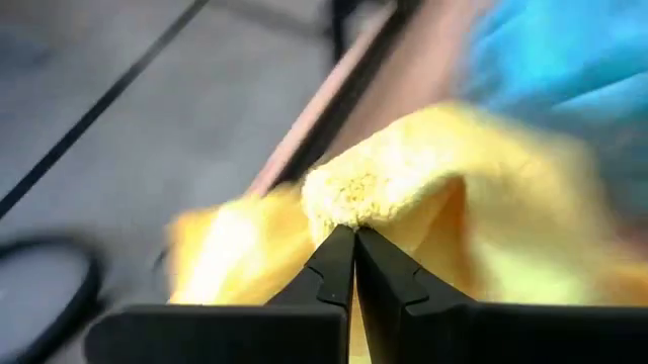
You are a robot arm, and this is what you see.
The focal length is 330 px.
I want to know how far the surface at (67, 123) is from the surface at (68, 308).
Best guess: 0.86 m.
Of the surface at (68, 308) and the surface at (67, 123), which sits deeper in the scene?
Farther: the surface at (67, 123)
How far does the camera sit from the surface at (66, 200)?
1.35 m or so.
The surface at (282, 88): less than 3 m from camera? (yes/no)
yes
